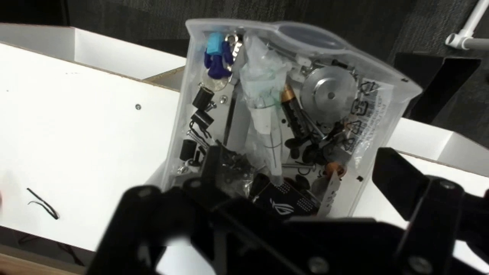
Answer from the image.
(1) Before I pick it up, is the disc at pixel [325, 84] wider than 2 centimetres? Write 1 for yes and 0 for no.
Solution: 1
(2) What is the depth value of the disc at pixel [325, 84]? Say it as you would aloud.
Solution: twenty-two centimetres
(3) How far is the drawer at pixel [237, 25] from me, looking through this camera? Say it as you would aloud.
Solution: nineteen centimetres
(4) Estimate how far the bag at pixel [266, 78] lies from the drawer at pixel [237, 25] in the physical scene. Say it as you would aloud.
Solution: four centimetres
